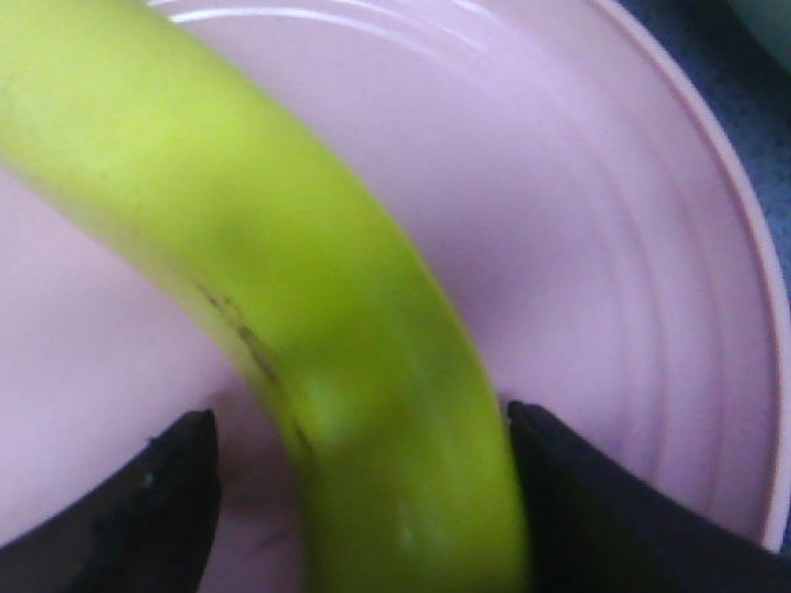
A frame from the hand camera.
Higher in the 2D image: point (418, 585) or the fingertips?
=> The fingertips
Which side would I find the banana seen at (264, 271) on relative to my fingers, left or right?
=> Left
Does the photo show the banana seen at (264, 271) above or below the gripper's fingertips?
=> Above
